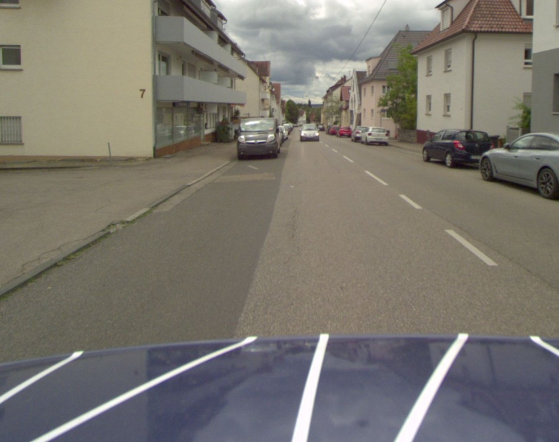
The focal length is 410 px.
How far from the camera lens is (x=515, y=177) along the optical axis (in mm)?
9542

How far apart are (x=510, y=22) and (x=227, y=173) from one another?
18939 mm

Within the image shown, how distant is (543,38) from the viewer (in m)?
13.9

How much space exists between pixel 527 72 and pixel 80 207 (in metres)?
23.6

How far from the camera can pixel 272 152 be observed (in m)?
18.5

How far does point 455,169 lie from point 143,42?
1446cm

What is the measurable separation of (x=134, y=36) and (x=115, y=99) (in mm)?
2932

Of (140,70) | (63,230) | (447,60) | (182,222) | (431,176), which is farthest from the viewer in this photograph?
(447,60)

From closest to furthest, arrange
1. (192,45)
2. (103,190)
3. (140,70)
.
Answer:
1. (103,190)
2. (140,70)
3. (192,45)

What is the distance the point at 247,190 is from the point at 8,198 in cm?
526

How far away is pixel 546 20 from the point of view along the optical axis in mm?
13548

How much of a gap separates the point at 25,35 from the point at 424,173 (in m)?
18.0

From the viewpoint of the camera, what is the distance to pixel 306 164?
54.7 ft

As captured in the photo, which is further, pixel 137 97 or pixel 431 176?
pixel 137 97

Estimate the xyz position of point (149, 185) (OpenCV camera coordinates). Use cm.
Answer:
(-351, -107, 1187)

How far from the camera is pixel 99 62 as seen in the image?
60.0 ft

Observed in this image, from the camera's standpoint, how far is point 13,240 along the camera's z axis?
6.60 m

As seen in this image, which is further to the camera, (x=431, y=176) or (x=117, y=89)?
(x=117, y=89)

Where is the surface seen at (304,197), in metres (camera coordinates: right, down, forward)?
(0.61, -0.58, 9.55)

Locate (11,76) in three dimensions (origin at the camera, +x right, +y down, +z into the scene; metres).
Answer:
(-11.76, -6.44, 18.63)

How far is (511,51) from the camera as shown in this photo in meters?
21.0

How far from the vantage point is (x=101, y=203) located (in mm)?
9332

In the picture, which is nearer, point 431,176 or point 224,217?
point 224,217
